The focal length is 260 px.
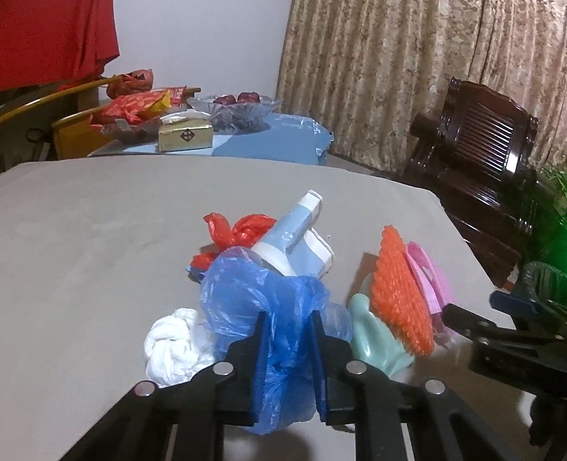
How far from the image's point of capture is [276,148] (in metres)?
0.580

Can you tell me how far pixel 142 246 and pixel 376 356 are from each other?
0.831 feet

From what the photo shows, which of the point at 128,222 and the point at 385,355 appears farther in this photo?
the point at 128,222

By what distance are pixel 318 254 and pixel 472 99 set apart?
6.073 ft

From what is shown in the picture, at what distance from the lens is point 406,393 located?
0.200 ft

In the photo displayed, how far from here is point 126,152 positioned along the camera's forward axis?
50.6cm

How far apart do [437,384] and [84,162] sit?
69.9 cm

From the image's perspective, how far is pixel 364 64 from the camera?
1761 mm

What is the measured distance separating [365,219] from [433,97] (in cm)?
184.0

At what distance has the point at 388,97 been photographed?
1788mm

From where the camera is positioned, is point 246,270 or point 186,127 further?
point 186,127

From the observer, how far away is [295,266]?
19.7cm

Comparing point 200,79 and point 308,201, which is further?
point 200,79

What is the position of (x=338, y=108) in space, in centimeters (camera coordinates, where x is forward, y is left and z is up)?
(206.7, -47.1, 107.7)

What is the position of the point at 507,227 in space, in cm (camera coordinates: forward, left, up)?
(91.1, -108.9, 4.5)

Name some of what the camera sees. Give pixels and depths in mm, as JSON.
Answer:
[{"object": "blue-and-white carton", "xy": [297, 234], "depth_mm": 198}, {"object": "blue bag", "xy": [254, 302], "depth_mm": 120}, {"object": "white wad", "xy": [174, 348], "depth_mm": 136}, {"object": "green glove", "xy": [373, 336], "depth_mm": 155}, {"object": "tissue box", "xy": [185, 135], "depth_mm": 501}, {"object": "red bag", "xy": [238, 230], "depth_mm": 234}]

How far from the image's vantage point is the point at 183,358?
0.133 metres

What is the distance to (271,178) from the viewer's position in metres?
0.425
